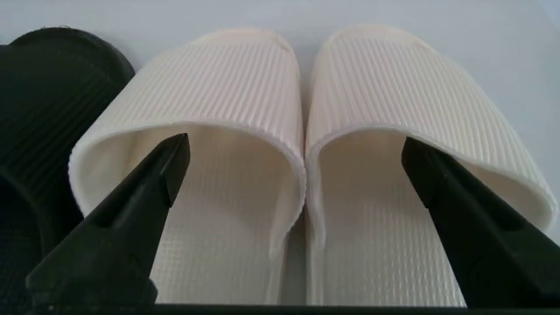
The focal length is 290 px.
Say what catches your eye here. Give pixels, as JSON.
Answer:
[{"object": "white slippers", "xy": [301, 166]}]

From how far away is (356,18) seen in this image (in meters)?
0.248

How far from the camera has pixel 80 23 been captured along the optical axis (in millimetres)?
227
